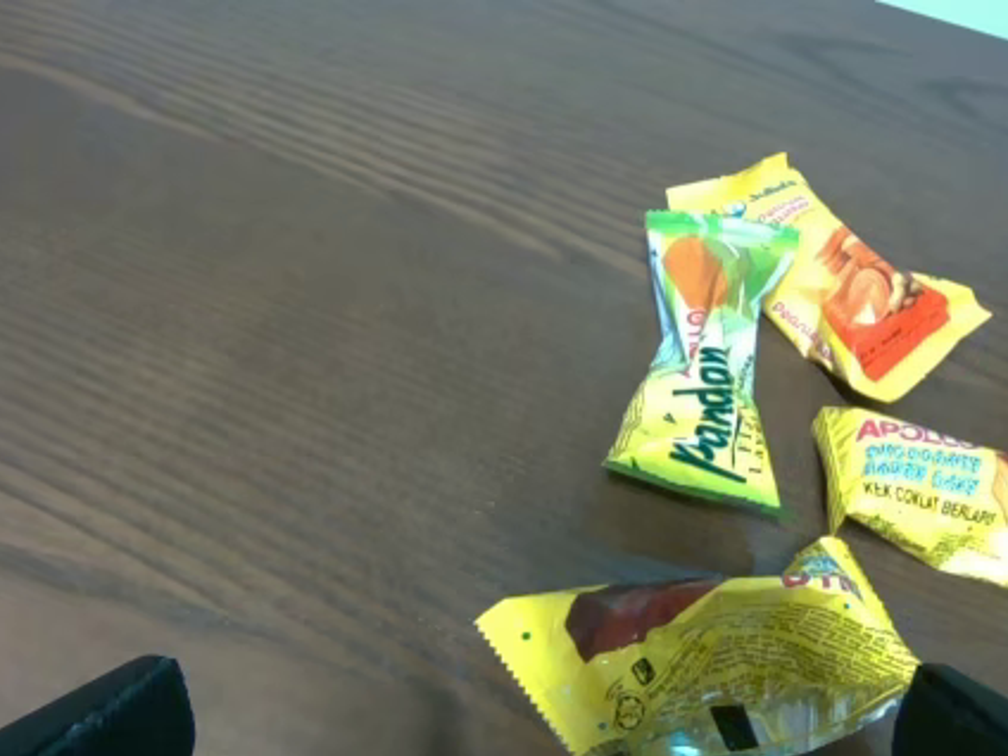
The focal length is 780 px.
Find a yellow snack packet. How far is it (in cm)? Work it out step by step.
Pixel: (704, 676)
Edges: (533, 701), (895, 631)
Apparent size = sqrt((895 - 533)^2 + (701 - 631)^2) = 369 px
Actual size ≈ 9.2 cm
Depth = focal length * actual size / apparent size = 780 * 9.2 / 369 = 19.4 cm
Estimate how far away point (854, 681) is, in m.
0.185
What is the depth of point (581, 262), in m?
0.312
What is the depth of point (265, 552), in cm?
22.0
